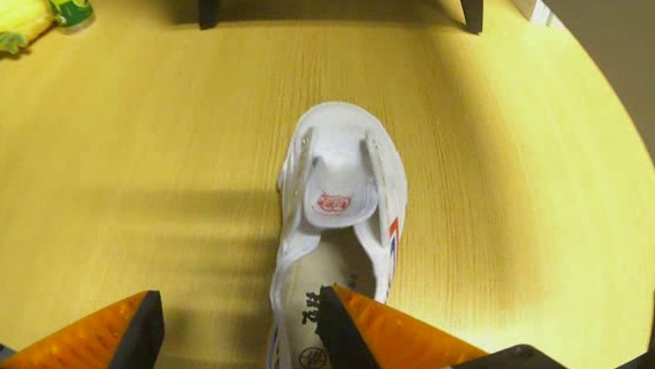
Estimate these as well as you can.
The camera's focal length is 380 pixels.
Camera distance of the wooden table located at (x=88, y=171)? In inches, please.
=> about 12 in
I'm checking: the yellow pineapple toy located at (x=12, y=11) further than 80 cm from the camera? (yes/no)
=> no
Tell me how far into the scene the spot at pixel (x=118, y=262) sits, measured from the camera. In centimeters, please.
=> about 26 cm
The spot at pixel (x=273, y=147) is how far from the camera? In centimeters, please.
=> about 33 cm
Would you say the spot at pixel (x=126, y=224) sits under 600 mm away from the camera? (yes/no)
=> yes
